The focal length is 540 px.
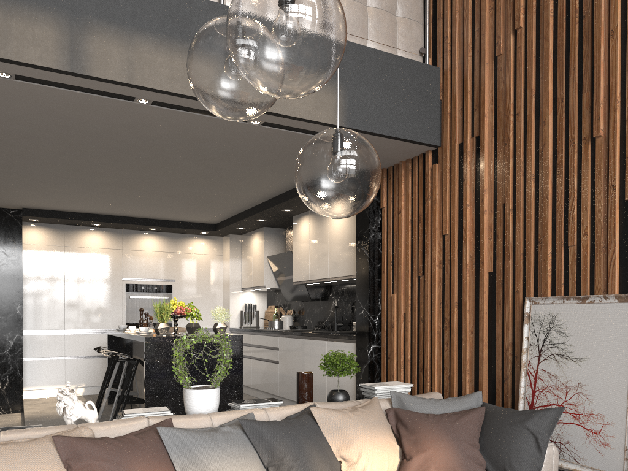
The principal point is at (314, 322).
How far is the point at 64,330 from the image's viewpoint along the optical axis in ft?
23.6

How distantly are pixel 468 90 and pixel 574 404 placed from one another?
232 centimetres

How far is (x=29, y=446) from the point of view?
2.26 metres

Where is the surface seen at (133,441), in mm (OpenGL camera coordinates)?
(-816, -538, -2426)

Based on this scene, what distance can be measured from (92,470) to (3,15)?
233 cm

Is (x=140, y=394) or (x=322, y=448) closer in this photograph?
(x=322, y=448)

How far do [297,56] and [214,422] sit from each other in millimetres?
2177

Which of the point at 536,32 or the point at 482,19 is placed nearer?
the point at 536,32

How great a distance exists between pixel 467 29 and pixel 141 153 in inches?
104

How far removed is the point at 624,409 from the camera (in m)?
2.82

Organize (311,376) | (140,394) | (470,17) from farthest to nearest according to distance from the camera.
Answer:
(140,394) → (470,17) → (311,376)

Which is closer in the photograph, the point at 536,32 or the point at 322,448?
the point at 322,448

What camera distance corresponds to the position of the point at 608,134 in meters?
2.98

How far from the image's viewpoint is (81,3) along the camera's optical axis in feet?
9.54

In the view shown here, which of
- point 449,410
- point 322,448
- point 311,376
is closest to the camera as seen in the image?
point 322,448

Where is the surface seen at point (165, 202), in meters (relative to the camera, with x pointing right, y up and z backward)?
(-1.71, 1.40, -6.21)

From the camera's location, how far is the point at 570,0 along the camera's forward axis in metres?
3.16

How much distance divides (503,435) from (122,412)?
213 cm

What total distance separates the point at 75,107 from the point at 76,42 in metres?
0.55

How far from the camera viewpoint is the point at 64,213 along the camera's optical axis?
676 centimetres

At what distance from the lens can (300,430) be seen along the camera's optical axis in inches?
109

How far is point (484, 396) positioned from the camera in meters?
3.75

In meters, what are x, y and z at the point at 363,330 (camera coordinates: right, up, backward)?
(0.45, -0.07, -4.85)
